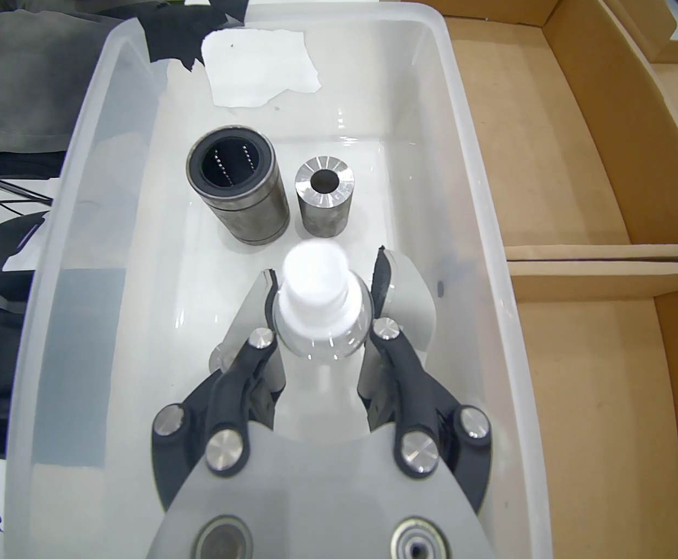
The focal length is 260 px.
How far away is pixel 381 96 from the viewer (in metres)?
0.194

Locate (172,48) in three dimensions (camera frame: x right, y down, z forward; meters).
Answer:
(-0.106, -0.147, 0.148)

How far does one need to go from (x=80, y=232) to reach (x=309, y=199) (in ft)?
0.381

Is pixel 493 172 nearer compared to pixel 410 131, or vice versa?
pixel 410 131

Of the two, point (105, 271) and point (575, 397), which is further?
point (575, 397)

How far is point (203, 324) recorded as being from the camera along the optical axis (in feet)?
0.631

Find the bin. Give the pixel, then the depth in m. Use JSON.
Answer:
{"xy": [474, 212], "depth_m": 0.114}

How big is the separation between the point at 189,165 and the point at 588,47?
397 millimetres

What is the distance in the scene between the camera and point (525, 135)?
0.785 ft

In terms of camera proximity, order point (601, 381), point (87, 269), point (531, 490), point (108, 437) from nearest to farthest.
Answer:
point (531, 490) < point (87, 269) < point (108, 437) < point (601, 381)

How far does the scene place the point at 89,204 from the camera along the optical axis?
0.117 m

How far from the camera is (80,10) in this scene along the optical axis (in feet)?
1.016

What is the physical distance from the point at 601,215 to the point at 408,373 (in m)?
0.277

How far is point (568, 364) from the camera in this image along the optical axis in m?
0.192

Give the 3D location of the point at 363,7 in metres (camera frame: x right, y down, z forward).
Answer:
(0.014, -0.161, 0.139)

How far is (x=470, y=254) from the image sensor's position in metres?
0.119

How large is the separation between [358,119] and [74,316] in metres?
0.229

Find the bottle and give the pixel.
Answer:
(314, 288)

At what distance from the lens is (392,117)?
0.689 ft
